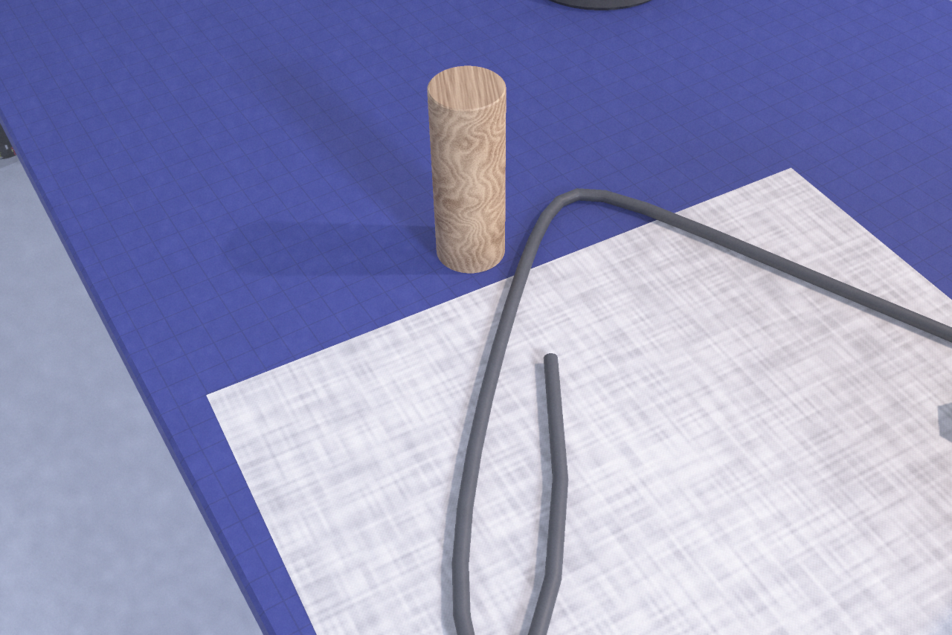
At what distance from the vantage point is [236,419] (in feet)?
1.37

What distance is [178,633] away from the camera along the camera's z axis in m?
1.25

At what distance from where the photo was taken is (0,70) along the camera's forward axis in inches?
23.52

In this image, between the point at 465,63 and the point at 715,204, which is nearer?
the point at 715,204

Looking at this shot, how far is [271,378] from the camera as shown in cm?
43.2

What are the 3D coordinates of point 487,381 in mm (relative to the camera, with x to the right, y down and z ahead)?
(5, 26, 421)

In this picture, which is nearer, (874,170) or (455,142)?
(455,142)

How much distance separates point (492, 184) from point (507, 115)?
129 millimetres

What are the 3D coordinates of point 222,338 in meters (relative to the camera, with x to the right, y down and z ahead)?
(-0.110, 0.009, 0.449)

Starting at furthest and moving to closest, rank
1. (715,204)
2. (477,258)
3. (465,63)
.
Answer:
(465,63), (715,204), (477,258)

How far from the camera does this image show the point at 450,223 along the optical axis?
1.493 ft

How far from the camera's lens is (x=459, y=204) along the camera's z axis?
445 millimetres

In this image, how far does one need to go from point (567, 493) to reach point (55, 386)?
1308 mm

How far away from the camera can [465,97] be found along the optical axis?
0.41 m

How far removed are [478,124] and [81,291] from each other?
139.3 centimetres

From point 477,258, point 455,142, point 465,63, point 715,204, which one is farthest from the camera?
point 465,63

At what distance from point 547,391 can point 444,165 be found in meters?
0.10

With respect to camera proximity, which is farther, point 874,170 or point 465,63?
point 465,63

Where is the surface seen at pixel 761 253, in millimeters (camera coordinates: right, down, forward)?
(130, -29, 472)

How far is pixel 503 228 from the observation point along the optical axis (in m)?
0.47

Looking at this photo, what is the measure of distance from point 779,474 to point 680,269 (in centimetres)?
11.6

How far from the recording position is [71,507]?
54.08 inches
